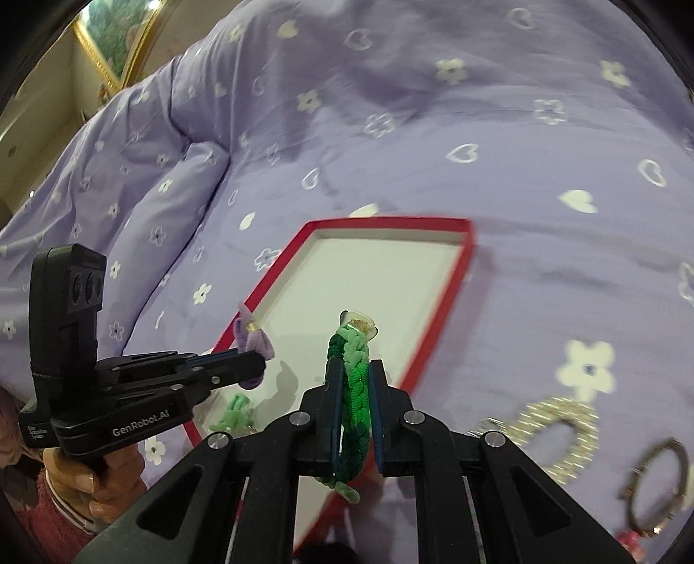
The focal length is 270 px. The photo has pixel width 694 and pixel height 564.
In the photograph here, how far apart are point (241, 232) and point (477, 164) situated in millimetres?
384

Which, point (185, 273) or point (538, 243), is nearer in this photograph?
point (538, 243)

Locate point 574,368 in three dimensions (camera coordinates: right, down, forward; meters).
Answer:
(0.138, 0.044, 0.119)

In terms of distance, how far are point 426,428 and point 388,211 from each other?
0.260m

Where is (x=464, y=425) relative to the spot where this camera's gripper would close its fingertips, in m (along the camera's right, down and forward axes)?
(0.067, 0.041, 0.010)

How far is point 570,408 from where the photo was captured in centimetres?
10.5

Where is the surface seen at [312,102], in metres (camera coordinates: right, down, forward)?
(-0.068, -0.328, 0.358)

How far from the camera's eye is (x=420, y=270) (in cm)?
22.8

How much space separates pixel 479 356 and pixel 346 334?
0.304 feet

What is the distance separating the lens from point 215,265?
0.422m

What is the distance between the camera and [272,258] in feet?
1.139

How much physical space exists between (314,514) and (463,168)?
0.343 metres

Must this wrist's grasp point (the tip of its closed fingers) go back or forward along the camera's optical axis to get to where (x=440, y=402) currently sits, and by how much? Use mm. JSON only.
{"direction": "forward", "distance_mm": 26}

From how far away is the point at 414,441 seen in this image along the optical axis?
0.069 meters

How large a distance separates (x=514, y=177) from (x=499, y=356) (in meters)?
0.180

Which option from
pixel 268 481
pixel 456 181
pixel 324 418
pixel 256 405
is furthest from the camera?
pixel 456 181

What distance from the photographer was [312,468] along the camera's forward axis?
0.063 m

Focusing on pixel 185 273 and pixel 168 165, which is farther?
pixel 168 165

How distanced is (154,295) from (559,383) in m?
0.705

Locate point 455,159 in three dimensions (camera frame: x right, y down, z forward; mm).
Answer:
(117, -157, 259)

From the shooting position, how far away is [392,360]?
0.191 meters

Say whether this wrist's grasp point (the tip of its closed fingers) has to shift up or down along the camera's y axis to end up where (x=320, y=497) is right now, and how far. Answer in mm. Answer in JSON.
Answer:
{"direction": "down", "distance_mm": 102}

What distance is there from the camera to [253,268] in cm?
35.4

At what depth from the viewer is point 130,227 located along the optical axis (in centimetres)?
47.9

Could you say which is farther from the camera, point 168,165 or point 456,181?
point 168,165

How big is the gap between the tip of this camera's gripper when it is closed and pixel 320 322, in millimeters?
126

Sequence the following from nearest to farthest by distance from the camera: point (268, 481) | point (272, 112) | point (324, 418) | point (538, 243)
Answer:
1. point (268, 481)
2. point (324, 418)
3. point (538, 243)
4. point (272, 112)
